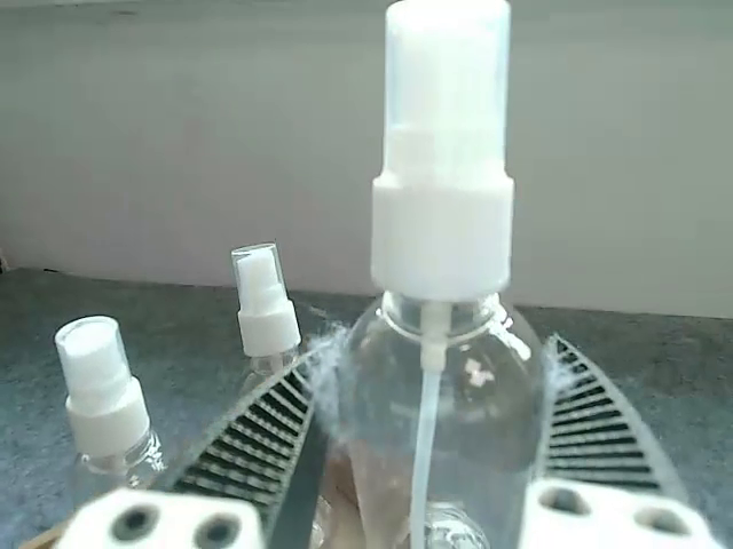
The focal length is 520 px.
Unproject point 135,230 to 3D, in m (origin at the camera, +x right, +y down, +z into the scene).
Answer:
(-0.212, -0.040, 0.478)

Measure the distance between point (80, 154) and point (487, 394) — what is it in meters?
0.469

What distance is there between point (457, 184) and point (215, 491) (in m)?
0.060

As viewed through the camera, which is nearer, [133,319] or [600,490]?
[600,490]

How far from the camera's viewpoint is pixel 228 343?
0.403 meters

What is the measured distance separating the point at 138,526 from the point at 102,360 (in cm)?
10.4

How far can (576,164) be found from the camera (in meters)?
0.374

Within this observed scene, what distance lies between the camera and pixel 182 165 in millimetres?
438

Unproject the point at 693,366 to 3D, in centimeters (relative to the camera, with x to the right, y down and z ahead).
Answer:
(22.3, 6.3, 35.4)

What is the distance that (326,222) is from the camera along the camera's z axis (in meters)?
0.436

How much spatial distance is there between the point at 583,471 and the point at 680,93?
0.348 m

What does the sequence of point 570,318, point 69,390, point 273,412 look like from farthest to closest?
point 570,318 → point 69,390 → point 273,412

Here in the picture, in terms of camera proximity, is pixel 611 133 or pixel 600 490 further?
pixel 611 133

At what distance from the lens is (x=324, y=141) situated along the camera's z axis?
1.323 feet

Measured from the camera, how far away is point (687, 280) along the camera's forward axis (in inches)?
15.69

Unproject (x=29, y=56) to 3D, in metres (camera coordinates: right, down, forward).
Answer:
(-0.273, -0.176, 0.419)

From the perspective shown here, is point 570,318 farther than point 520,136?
Yes

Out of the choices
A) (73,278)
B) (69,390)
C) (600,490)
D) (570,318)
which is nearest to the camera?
(600,490)

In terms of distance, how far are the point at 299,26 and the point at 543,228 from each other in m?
0.234

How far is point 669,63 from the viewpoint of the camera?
1.093 ft

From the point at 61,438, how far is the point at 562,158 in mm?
382

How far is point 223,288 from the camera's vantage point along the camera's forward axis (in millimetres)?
483

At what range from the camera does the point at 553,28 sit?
336 millimetres
